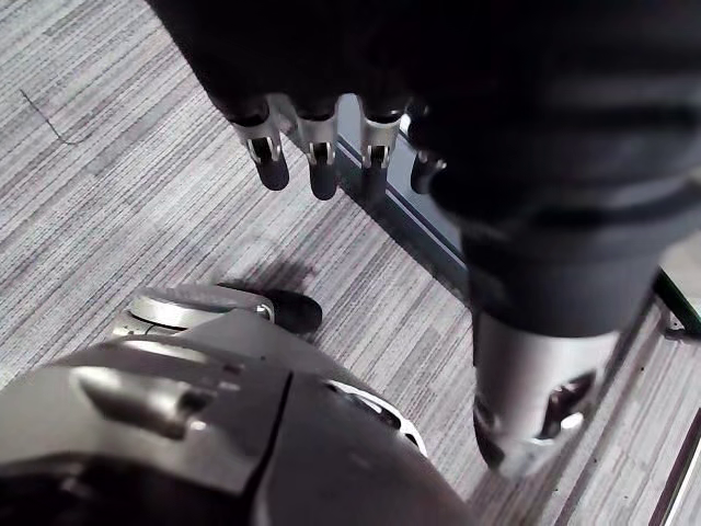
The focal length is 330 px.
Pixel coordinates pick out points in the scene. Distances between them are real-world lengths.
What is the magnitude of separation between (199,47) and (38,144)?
23.28 inches

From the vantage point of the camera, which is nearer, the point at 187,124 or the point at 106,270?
the point at 106,270

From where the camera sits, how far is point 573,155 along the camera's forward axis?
0.05 metres

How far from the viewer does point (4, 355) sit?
1.460 feet

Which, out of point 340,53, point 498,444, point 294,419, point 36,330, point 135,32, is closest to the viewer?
point 340,53

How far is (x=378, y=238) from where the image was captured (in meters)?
0.60

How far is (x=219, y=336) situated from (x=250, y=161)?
400 mm

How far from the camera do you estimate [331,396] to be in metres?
0.17

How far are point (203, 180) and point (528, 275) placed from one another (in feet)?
1.83

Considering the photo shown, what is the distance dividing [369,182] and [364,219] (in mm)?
405

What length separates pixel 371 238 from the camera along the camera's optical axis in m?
0.59

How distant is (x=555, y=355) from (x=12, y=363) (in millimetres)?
647

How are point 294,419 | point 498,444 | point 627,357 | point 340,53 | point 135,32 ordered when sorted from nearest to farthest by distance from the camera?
point 340,53 < point 498,444 < point 294,419 < point 135,32 < point 627,357

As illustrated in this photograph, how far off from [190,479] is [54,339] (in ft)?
1.71

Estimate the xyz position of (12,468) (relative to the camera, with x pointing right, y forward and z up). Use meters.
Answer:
(-0.104, 0.097, -0.059)

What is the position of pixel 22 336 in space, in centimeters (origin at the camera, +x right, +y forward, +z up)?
(-46.4, 45.2, -8.9)

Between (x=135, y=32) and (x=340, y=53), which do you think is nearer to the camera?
(x=340, y=53)

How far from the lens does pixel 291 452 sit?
0.12m

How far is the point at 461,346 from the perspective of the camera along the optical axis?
0.62 m

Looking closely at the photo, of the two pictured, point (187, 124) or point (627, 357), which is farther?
point (627, 357)

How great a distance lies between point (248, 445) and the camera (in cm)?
11.5

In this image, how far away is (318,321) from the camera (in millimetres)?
555

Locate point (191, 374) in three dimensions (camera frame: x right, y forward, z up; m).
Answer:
(-0.071, 0.139, -0.043)
